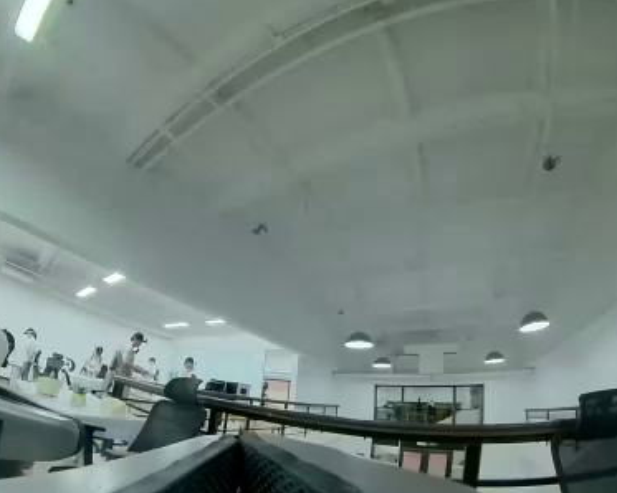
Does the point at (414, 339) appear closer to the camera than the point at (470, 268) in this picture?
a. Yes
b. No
b.
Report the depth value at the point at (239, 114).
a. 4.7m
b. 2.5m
b.
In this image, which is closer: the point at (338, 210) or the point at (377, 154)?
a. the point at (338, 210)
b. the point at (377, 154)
b.
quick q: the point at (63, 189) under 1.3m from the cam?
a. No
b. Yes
a.
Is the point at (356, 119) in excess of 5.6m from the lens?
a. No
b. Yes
a.
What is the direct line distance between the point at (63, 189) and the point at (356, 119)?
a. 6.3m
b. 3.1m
b.
